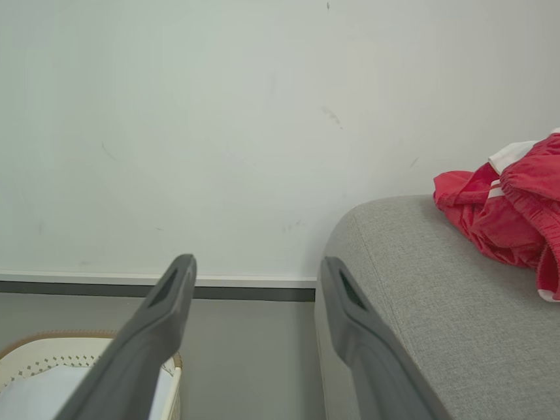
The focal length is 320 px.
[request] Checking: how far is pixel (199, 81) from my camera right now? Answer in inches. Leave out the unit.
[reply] 21.8
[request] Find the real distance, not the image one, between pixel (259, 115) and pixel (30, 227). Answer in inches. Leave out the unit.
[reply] 22.5
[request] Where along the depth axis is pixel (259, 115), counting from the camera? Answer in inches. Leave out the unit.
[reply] 22.7
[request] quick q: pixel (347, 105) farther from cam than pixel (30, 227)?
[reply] no
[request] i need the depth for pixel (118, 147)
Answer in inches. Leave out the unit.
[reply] 23.6
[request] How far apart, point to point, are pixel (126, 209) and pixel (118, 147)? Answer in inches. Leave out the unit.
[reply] 5.2
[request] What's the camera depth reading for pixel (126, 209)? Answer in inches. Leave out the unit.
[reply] 25.8
